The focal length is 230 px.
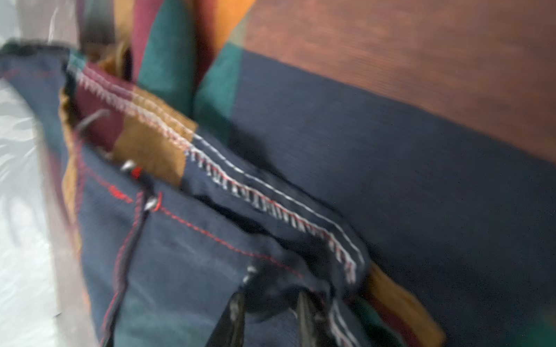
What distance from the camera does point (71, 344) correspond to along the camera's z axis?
46.5 centimetres

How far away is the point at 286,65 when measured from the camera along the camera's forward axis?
0.085 metres

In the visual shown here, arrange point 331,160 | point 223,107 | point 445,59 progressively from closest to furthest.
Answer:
point 445,59, point 331,160, point 223,107

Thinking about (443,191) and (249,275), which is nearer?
(443,191)

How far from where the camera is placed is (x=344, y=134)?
0.078 meters

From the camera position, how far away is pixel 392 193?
2.90 inches

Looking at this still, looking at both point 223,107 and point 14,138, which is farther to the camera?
point 14,138

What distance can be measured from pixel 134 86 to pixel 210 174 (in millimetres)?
60

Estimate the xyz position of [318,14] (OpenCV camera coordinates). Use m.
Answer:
(0.013, -0.048, 0.076)

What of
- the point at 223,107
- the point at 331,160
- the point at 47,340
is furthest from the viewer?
the point at 47,340

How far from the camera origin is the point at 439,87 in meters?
0.063

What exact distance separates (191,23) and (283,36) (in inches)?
2.18

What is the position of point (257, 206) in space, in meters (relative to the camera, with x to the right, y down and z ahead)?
(-0.009, 0.013, 0.099)

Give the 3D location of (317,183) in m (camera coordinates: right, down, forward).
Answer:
(0.014, 0.003, 0.087)

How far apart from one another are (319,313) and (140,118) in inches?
4.65

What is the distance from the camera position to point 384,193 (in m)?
0.075

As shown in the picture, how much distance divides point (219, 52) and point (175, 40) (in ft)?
0.081

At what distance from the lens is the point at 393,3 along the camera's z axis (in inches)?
2.57

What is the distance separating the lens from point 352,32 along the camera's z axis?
71 mm

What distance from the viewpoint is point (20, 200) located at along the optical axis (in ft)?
1.629

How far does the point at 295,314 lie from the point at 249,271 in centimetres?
2.4

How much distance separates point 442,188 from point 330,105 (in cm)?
3.9

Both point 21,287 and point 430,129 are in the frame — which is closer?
point 430,129
